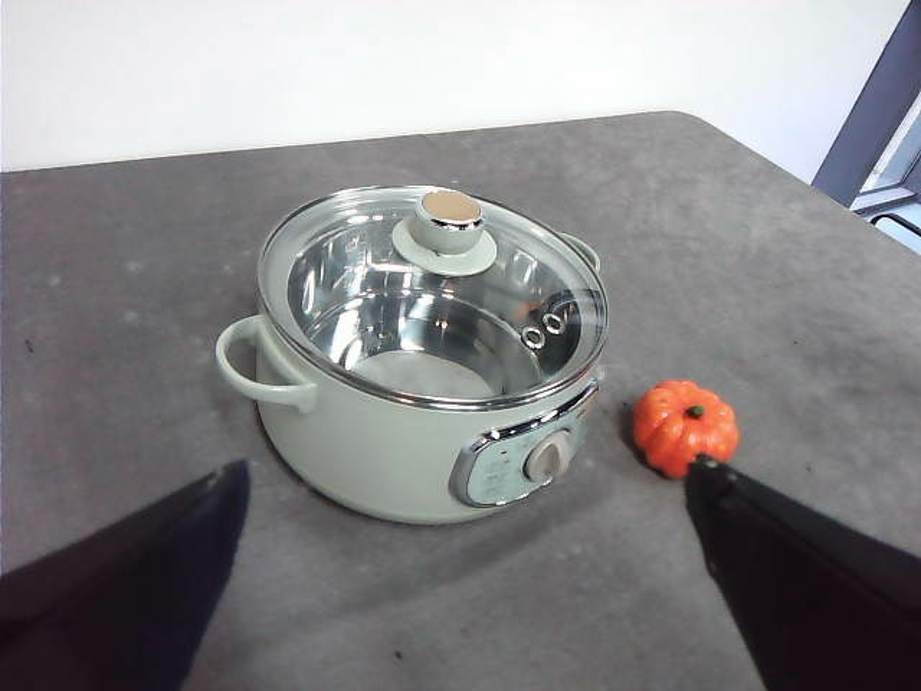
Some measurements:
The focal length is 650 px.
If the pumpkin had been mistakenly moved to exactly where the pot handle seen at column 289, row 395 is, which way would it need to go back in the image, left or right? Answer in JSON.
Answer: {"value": "right"}
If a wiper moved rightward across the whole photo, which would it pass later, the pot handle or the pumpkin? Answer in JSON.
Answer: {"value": "the pumpkin"}
